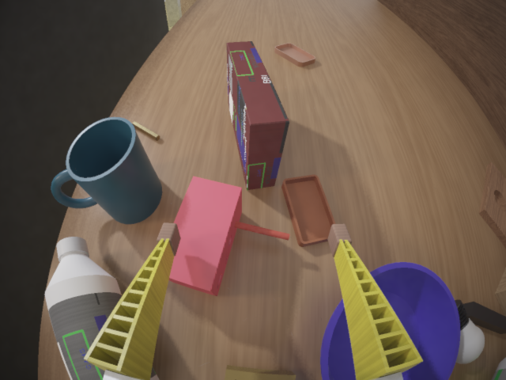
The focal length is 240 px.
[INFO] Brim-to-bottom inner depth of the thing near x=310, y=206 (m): 0.008
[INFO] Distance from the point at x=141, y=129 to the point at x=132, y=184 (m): 0.125
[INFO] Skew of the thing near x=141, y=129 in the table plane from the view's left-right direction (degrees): 33
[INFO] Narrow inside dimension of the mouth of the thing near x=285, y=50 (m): 0.041
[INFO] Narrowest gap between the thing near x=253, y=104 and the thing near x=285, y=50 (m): 0.135
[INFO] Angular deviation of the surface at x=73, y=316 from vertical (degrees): 77
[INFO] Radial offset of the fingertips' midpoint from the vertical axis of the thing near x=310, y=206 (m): 0.073
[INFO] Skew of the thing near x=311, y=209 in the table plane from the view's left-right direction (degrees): 78
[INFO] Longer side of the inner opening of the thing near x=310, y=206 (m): 0.065
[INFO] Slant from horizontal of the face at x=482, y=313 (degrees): 0
